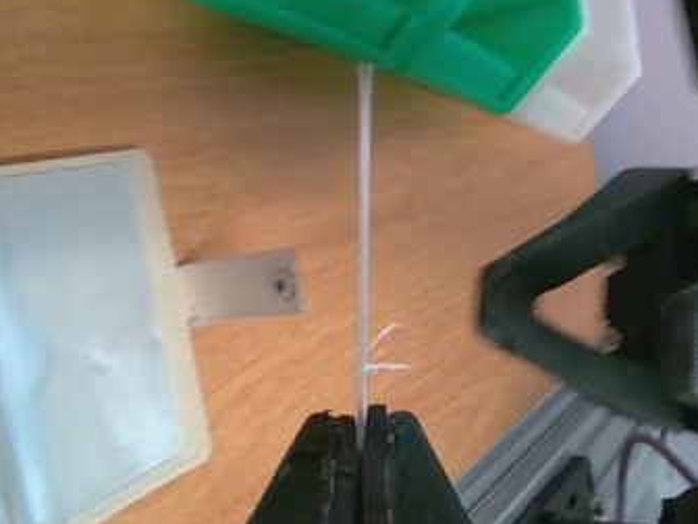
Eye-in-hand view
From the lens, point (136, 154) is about 25.9cm away.
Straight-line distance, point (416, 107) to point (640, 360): 25.2cm.
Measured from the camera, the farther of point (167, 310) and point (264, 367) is point (264, 367).
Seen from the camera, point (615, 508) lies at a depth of 61.6cm.
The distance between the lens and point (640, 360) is 20.1cm.
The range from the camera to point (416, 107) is 42.8cm.
